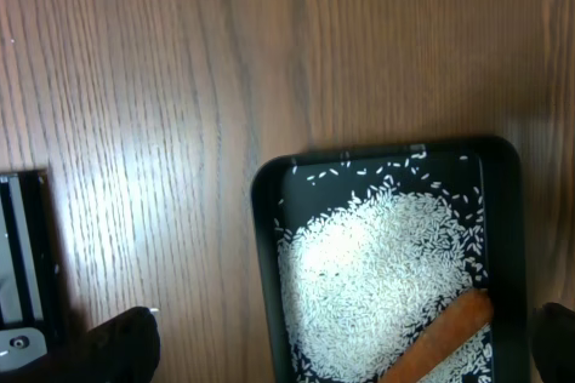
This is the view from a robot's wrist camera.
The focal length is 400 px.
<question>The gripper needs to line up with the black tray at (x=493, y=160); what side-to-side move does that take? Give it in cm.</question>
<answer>Right: 11.6 centimetres</answer>
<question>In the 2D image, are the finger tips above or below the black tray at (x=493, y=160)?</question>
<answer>Below</answer>
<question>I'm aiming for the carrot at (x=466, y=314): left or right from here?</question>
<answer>Right</answer>
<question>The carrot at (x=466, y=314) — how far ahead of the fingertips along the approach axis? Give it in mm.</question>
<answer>157 millimetres</answer>
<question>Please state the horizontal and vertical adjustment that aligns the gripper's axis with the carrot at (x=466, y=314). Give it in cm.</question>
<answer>Right: 9.6 centimetres, down: 14.7 centimetres</answer>
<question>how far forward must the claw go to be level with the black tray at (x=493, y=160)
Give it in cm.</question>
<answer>20.8 centimetres</answer>
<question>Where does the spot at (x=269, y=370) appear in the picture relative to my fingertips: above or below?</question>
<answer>Below</answer>
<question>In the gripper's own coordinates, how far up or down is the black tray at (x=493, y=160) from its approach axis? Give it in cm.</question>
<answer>Down: 4.1 centimetres</answer>
